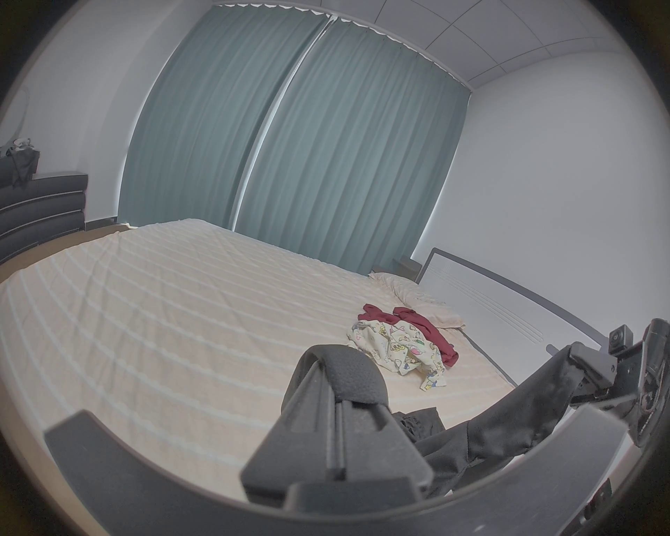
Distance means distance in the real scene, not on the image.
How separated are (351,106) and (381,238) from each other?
4.262 feet

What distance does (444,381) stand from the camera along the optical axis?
0.500m

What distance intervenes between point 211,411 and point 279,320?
342 mm

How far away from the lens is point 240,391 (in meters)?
0.287

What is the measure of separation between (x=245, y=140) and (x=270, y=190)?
0.518 m

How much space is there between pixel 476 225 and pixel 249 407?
5.375ft

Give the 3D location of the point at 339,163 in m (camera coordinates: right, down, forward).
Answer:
(0.049, -0.927, 1.462)

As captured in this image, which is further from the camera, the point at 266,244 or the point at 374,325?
the point at 266,244

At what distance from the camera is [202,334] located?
0.366 meters

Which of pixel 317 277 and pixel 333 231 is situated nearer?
pixel 317 277

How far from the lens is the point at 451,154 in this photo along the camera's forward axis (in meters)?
1.530

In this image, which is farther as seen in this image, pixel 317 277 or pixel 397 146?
pixel 397 146

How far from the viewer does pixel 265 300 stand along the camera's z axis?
62.0 centimetres

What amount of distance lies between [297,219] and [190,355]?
1.431m

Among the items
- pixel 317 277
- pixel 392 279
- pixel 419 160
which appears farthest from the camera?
pixel 419 160

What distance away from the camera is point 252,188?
4.702 feet

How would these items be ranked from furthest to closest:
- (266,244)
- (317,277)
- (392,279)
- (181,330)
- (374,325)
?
(392,279), (266,244), (317,277), (374,325), (181,330)

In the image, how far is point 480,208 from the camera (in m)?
1.133

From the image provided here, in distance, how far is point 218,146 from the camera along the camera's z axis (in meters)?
1.251

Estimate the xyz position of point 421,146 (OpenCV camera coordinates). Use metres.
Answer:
(0.871, -1.218, 1.485)

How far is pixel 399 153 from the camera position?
1.491 m

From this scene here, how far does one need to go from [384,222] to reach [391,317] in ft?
3.961

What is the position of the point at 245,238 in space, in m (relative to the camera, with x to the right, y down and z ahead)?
(-0.631, -0.213, 1.204)
